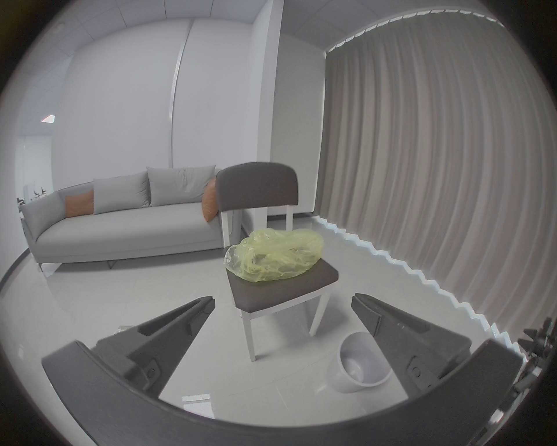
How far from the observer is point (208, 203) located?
1017mm

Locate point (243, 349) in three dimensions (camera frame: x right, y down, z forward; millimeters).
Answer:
(-171, 605, 586)

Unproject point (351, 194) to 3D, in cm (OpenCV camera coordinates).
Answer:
(92.0, -37.9, 178.0)

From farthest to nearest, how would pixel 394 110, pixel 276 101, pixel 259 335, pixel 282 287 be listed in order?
pixel 276 101 → pixel 394 110 → pixel 259 335 → pixel 282 287

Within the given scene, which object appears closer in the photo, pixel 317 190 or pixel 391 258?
pixel 391 258

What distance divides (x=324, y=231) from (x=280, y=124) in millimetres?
1563

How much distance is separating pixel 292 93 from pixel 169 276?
8.379 ft

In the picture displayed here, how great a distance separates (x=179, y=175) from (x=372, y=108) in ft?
7.30

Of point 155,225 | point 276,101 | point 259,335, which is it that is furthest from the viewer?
point 276,101

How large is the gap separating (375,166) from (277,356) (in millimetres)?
1849

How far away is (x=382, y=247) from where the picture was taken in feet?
4.79

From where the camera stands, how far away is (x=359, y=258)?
1.40 m

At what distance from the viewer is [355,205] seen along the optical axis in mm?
1716

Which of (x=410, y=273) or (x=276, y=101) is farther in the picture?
(x=276, y=101)

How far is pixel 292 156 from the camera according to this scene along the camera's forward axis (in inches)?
79.17

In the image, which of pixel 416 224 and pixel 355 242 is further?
pixel 355 242

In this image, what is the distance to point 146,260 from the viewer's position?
3.563 ft

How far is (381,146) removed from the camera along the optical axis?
1294 mm

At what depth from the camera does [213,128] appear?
145.8 centimetres

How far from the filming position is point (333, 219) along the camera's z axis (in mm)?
2099

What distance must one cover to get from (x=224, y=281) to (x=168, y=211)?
2.612 feet

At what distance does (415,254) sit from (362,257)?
536 mm

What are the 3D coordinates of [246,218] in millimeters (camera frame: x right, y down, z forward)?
(-341, -60, 1544)
